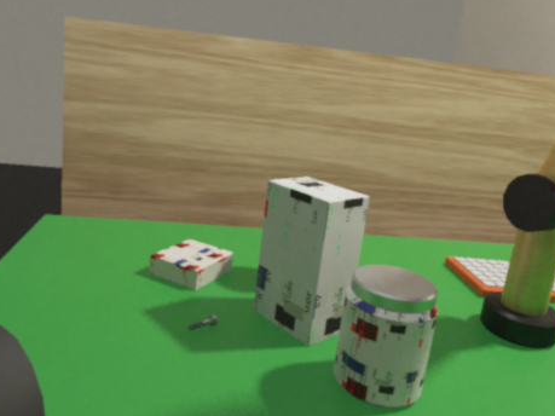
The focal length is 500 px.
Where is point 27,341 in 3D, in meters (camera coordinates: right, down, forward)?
(-0.252, 0.134, 0.495)

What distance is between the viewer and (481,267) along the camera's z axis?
824mm

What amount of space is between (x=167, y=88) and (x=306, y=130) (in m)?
0.304

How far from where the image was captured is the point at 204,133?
3.379ft

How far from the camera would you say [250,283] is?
27.34 inches

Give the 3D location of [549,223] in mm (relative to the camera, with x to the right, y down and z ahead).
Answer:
(307, 16, 573)

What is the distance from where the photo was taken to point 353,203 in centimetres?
53.9

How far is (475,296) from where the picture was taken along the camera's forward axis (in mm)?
748

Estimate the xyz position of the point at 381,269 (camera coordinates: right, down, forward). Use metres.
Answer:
(0.103, 0.060, 0.500)

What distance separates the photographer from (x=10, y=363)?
0.259 meters

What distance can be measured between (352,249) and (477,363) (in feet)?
0.611

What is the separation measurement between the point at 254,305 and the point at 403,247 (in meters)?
0.412

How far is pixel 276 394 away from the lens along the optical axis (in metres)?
0.467

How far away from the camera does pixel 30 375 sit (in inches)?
10.31

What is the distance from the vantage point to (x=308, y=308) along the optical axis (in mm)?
548
